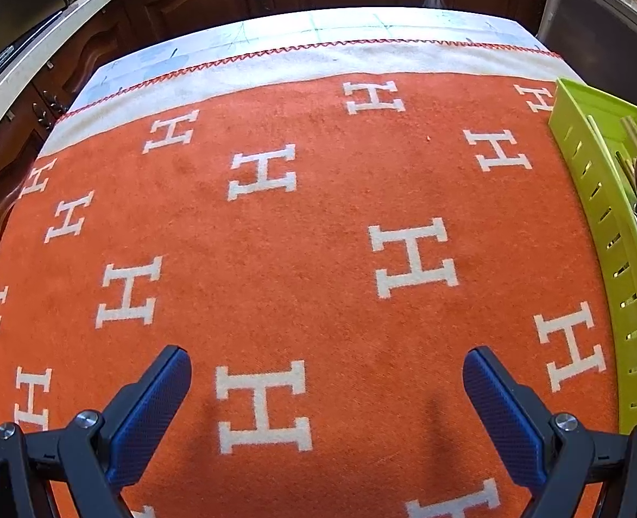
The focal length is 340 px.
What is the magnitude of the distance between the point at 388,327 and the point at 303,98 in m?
0.196

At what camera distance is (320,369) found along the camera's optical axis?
0.512 ft

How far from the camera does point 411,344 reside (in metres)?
0.158

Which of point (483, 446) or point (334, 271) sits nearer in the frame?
point (483, 446)

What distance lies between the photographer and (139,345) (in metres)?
0.167

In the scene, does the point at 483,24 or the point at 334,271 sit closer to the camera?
the point at 334,271

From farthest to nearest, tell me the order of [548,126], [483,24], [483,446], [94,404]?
[483,24] → [548,126] → [94,404] → [483,446]

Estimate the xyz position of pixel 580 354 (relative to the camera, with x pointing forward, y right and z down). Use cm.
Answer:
(14.2, 14.9, 5.5)

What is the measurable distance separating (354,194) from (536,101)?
22.0 cm

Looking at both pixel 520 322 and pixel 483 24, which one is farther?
pixel 483 24

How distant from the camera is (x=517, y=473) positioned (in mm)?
65

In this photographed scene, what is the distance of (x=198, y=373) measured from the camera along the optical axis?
0.521 ft

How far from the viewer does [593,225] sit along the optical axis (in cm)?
17.2

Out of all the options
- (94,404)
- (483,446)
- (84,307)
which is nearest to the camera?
(483,446)

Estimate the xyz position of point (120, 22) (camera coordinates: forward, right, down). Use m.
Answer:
(0.527, -0.464, -0.549)

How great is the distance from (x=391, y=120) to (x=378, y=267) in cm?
12.4

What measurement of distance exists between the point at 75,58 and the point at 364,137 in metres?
0.579

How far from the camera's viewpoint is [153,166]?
0.234 meters

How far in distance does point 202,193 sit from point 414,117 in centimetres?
16.7

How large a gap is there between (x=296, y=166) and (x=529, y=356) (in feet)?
0.607

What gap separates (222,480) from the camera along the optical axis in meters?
0.132

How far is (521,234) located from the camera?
7.11 inches

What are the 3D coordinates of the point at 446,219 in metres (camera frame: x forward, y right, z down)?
(0.189, 0.077, -0.024)
